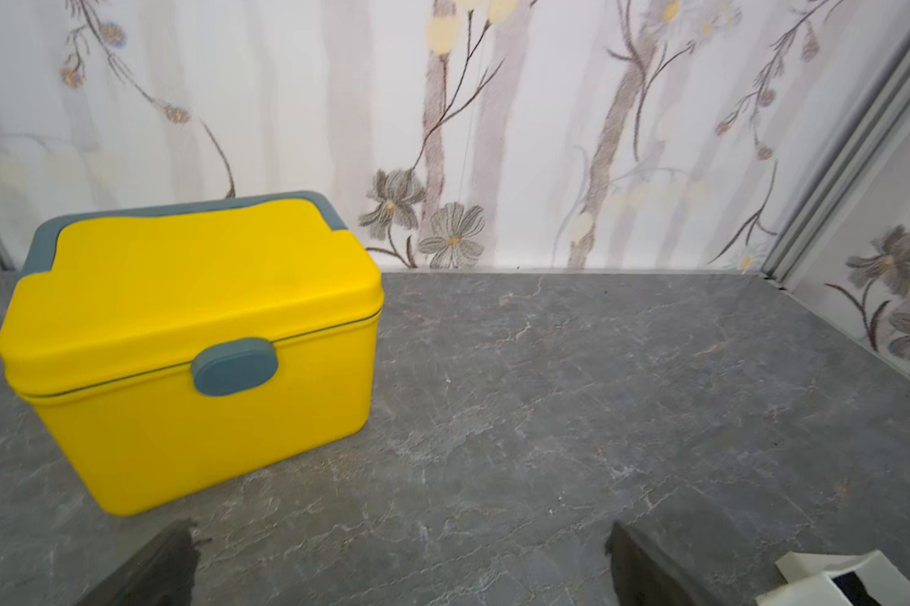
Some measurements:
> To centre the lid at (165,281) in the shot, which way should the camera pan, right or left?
Left
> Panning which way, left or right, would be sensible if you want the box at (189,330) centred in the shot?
Left
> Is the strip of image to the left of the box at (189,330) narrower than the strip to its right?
Yes
